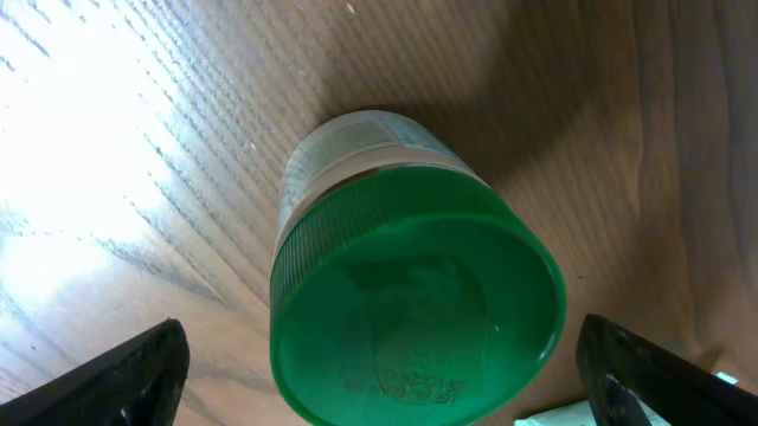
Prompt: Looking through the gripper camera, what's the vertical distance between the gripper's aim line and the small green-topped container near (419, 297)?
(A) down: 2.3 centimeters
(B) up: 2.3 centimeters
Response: B

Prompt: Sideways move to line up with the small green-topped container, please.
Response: right: 0.9 centimeters

